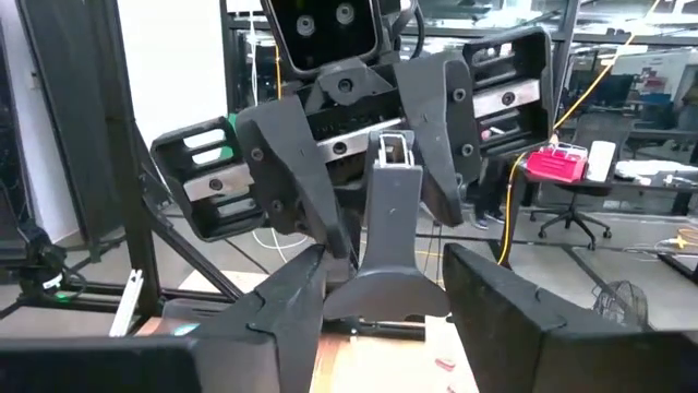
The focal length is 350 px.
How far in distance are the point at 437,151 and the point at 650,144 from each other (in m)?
4.018

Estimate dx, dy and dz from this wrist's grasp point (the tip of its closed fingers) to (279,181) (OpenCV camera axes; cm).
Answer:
(-4.4, -2.5, 4.6)

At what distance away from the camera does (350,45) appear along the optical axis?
6.56 inches

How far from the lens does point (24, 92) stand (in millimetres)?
2187

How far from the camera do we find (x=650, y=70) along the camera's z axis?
3324mm

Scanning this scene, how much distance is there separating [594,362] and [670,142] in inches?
167.78

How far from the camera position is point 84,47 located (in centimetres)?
252.6

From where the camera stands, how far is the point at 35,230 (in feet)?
2.328

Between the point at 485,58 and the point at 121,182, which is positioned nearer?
the point at 485,58

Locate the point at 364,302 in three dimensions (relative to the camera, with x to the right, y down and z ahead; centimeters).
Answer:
(0.3, 3.3, 10.9)

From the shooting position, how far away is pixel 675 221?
11.099ft

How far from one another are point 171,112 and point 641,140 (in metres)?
4.324

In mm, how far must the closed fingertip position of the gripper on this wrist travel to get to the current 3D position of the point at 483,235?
3205

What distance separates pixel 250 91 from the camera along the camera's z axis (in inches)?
142.23

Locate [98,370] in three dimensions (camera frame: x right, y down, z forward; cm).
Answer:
(-2.6, 1.8, 3.6)

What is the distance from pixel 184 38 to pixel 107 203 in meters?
1.614

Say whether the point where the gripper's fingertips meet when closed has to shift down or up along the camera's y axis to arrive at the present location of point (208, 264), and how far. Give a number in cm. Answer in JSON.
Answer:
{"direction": "down", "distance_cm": 11.4}

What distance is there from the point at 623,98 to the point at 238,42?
3804 millimetres

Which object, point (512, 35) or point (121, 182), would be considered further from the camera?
point (121, 182)

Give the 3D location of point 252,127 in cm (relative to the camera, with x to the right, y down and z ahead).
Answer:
(-4.3, -2.8, 14.6)

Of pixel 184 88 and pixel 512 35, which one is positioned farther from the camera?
pixel 184 88

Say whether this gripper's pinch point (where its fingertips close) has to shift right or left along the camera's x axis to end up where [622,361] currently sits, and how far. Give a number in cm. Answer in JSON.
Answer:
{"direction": "right", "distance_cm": 2.3}

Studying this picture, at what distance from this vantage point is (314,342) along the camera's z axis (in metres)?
0.091

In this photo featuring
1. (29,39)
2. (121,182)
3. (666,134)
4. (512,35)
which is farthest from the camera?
(666,134)

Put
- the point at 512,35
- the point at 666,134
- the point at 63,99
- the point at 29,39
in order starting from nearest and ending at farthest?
the point at 512,35, the point at 29,39, the point at 63,99, the point at 666,134

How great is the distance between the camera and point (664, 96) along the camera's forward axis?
3.371m

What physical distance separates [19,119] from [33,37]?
1.700 ft
